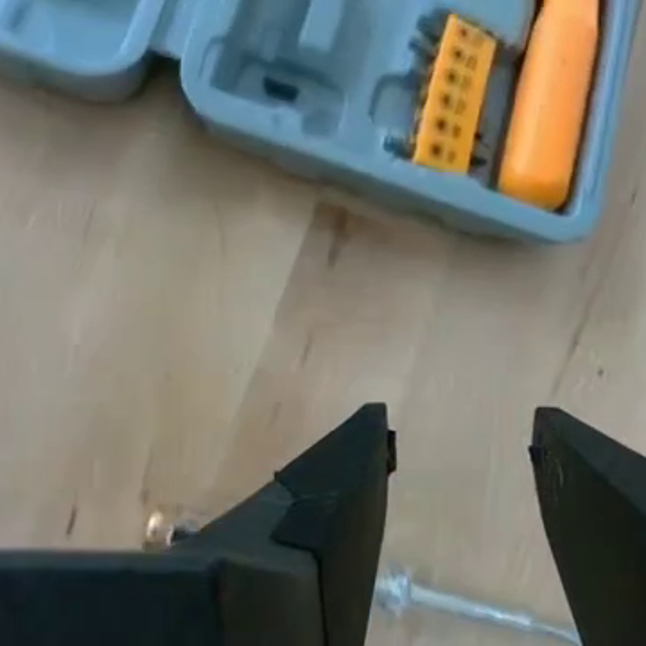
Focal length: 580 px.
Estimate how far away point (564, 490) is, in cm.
8.8
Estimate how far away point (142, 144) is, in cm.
16.1
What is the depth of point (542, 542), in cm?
17.7
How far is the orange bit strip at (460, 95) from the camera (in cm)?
17.1
